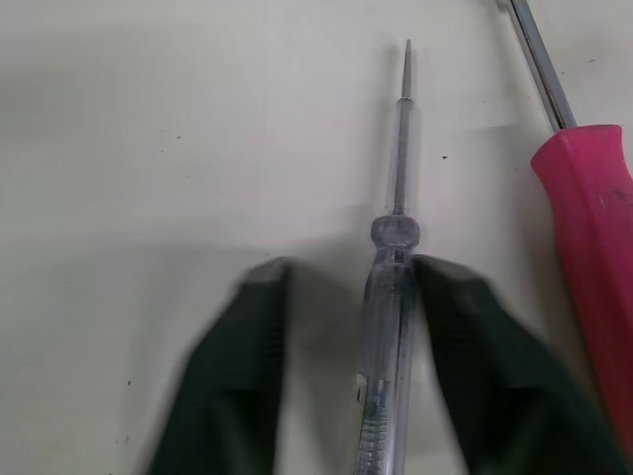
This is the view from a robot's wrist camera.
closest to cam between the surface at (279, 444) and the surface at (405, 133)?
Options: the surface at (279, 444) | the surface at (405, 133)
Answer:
the surface at (279, 444)
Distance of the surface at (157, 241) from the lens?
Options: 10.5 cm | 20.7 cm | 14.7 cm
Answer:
10.5 cm
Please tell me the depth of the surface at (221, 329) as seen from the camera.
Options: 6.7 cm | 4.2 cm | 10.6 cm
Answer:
6.7 cm
